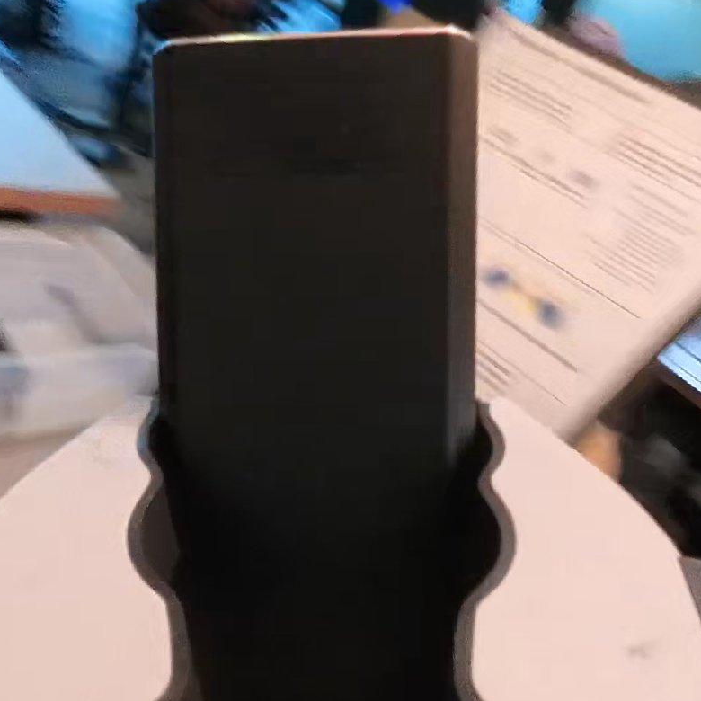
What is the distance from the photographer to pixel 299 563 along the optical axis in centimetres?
11.1

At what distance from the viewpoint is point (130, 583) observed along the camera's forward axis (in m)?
0.082

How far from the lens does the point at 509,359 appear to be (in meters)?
0.544

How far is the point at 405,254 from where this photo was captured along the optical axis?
4.39 inches

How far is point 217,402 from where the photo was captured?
111 mm
